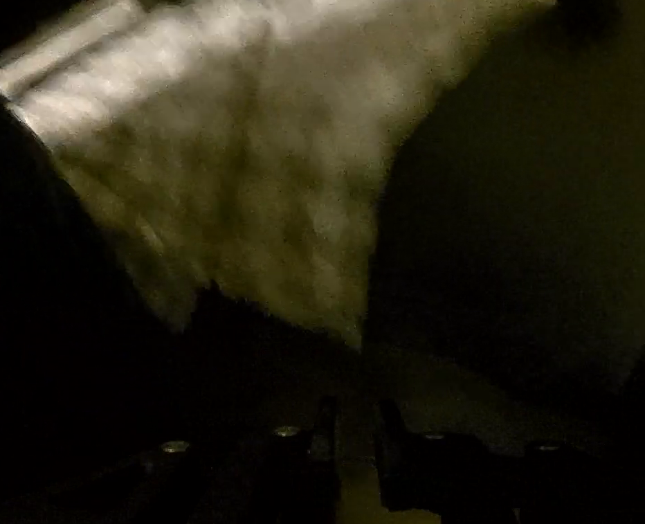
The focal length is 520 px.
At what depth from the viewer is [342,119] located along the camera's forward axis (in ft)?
0.683

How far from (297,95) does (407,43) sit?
0.188 ft

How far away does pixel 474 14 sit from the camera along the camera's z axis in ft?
0.764

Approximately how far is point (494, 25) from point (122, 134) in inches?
8.67

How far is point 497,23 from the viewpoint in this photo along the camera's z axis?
0.221 metres

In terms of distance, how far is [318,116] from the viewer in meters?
0.216

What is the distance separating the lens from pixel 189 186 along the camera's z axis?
0.849ft

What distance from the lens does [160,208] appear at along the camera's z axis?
27.1 cm

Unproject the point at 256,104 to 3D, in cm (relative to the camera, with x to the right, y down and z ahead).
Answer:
(-3.2, -7.5, 23.7)

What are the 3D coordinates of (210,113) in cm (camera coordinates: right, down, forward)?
(-5.8, -7.7, 25.4)

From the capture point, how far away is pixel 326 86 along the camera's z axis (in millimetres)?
221

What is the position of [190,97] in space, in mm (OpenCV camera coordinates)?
(-73, -90, 267)

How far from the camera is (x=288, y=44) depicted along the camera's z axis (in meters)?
0.256

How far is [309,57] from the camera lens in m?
0.240

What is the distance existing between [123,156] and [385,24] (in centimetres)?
16.8
